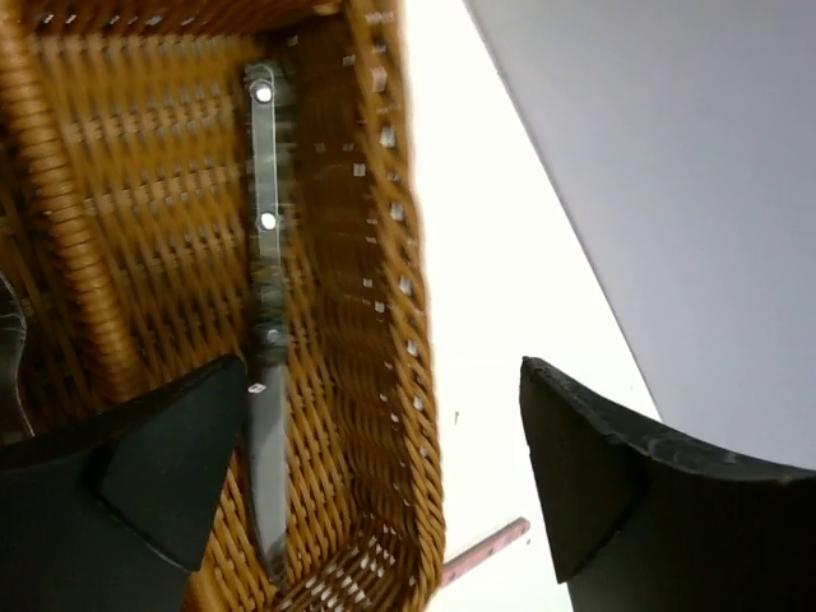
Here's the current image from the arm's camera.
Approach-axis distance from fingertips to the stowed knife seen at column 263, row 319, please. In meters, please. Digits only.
0.045
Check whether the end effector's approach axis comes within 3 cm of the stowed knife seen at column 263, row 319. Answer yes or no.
No.
